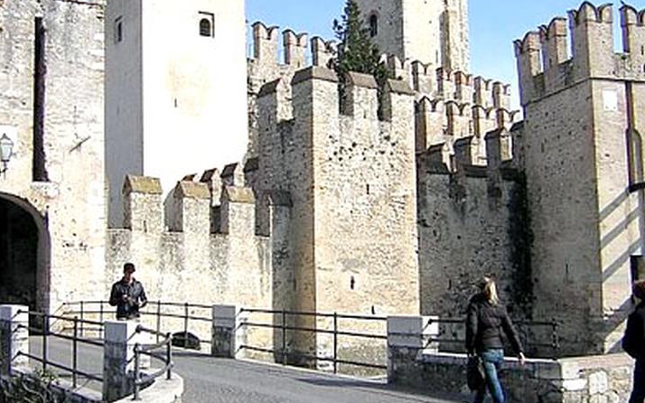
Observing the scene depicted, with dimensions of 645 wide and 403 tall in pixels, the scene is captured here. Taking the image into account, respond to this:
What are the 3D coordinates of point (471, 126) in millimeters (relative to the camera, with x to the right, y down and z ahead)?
(5803, -2946, 39466)

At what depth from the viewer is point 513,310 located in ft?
98.8

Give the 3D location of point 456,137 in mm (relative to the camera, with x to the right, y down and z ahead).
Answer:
(5127, -2434, 38625)

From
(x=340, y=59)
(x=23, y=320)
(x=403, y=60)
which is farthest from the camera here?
(x=403, y=60)

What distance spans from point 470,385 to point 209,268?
14109mm

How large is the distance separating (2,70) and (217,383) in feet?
33.6

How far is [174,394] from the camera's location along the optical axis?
10225 mm

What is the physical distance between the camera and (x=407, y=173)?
27.1 metres

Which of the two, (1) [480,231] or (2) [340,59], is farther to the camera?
(2) [340,59]

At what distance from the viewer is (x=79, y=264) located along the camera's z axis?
852 inches

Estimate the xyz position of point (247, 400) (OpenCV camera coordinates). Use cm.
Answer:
(-96, 253, 1286)

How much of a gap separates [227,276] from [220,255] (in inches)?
20.7

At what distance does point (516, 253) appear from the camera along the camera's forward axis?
30189 millimetres

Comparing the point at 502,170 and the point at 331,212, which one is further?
the point at 502,170

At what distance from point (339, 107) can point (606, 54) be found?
791 centimetres

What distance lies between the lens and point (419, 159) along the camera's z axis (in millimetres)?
29784

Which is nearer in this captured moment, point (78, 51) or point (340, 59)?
point (78, 51)

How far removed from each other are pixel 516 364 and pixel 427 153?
58.8 feet

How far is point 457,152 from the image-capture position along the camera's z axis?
104 ft

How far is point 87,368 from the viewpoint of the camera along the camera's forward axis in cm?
1493

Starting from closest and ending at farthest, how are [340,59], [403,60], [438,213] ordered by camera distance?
[438,213]
[340,59]
[403,60]

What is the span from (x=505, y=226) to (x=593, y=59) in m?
5.47

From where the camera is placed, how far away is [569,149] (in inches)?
1136
